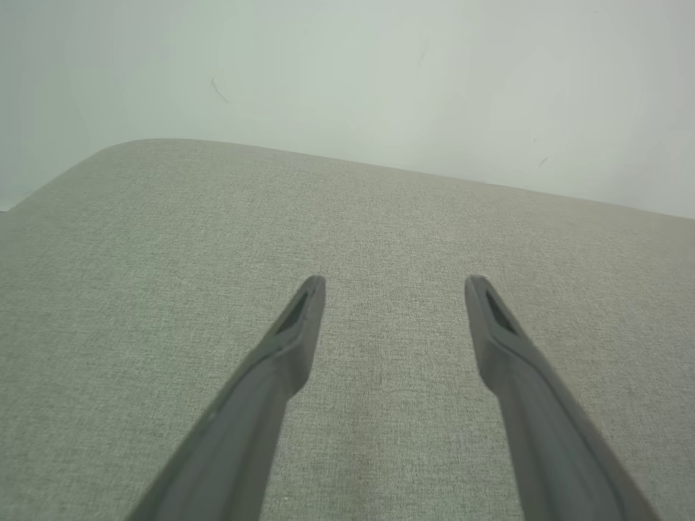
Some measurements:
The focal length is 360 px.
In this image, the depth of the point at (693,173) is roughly 600 mm.
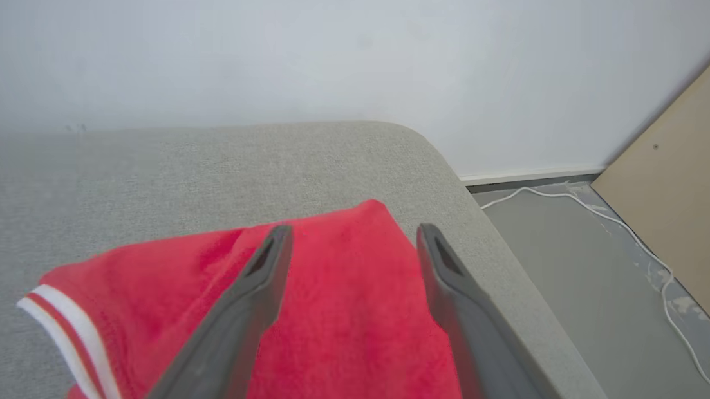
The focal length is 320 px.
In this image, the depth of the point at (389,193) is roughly 331 mm.
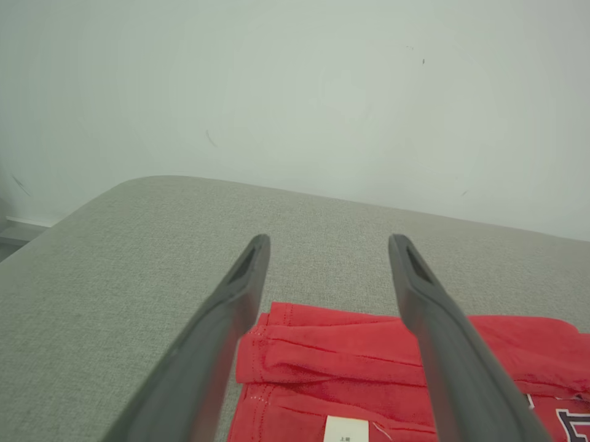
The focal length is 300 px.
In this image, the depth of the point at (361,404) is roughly 200 mm.
